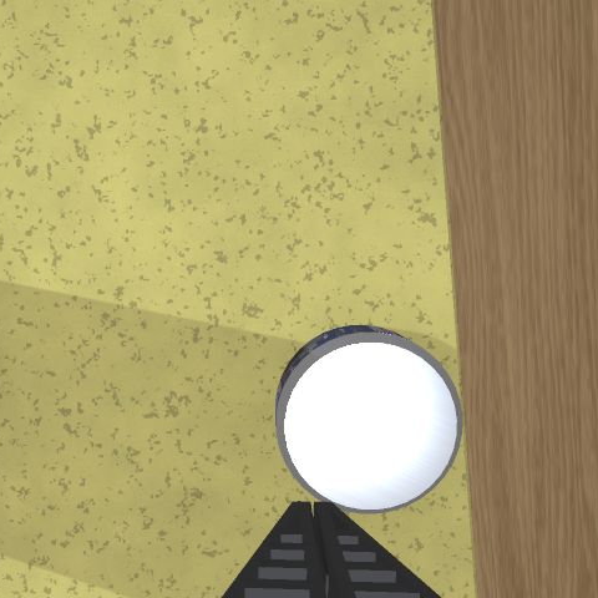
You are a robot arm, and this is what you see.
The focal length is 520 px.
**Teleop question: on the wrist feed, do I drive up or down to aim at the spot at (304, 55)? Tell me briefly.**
Move the hand up.

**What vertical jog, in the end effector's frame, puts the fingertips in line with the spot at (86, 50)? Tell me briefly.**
Around 16.7 centimetres up, I think.

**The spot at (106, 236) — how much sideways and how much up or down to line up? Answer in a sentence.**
Move 9.5 centimetres left and 7.5 centimetres up to align with the spot at (106, 236).

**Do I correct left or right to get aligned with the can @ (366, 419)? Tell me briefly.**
For the can @ (366, 419), it's right.

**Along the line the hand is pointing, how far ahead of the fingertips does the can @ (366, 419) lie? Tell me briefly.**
That'd be 10.9 centimetres.

